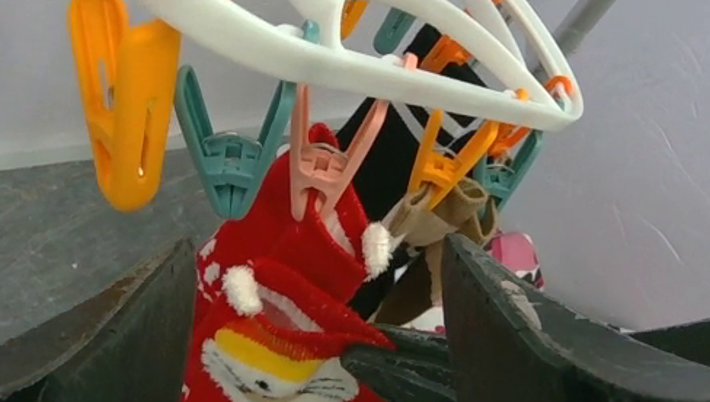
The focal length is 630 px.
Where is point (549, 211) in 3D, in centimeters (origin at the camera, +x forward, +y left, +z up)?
(85.9, -26.0, -1.4)

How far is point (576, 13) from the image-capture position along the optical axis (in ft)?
1.462

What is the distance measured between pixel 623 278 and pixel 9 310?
0.683 metres

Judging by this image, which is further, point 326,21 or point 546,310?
point 326,21

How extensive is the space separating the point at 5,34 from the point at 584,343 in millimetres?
581

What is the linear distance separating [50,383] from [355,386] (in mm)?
176

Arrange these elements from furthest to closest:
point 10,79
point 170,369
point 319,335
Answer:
point 10,79, point 319,335, point 170,369

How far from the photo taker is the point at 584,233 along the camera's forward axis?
82.6cm

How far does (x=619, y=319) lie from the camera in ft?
2.660

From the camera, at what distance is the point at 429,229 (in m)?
0.292

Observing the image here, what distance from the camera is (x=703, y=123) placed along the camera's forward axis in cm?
69.0

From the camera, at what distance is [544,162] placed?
850mm

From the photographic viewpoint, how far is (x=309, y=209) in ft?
0.736

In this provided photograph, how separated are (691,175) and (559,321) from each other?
2.310 feet

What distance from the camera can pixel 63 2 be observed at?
1.749ft

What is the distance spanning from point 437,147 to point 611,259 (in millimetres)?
588

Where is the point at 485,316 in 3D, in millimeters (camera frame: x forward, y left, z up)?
(109, -22, -19)

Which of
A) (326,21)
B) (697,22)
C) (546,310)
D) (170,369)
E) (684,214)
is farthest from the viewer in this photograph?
(684,214)

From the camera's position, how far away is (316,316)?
0.217m

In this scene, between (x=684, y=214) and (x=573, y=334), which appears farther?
(x=684, y=214)

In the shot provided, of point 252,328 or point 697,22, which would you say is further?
point 697,22

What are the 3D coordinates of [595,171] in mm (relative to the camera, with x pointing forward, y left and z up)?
(798, -300, 38)

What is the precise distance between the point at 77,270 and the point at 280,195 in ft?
1.407
